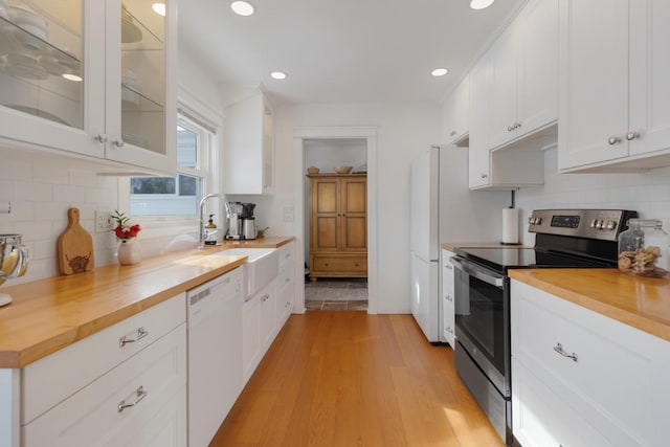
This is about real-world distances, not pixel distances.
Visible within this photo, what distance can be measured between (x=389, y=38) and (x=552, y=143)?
1.31 metres

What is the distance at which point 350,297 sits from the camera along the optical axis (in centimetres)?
427

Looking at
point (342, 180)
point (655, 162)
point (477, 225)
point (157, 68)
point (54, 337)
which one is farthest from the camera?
point (342, 180)

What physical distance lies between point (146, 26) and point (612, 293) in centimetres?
212

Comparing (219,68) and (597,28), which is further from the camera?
(219,68)

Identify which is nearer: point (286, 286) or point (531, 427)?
point (531, 427)

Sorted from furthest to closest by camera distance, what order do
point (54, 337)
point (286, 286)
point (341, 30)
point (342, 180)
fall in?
point (342, 180)
point (286, 286)
point (341, 30)
point (54, 337)

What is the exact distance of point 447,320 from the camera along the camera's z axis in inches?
101

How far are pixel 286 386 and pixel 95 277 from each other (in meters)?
1.31

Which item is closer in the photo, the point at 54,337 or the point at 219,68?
the point at 54,337

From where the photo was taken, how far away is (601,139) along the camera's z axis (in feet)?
4.12

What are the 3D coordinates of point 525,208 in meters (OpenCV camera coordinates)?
(1.50, -0.12, 2.49)

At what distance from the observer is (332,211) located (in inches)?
203

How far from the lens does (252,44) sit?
7.64ft

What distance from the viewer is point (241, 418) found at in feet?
5.73

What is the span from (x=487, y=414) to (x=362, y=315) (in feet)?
6.18

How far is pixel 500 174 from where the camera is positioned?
2256 millimetres

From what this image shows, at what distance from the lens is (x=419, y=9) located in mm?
1920

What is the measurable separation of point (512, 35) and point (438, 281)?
1849 mm

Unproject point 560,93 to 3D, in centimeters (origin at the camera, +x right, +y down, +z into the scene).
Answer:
(107, -61, 149)

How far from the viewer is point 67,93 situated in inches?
41.2

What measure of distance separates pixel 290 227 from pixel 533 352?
2.70 m

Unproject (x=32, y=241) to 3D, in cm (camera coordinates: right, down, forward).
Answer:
(-119, 7, 125)
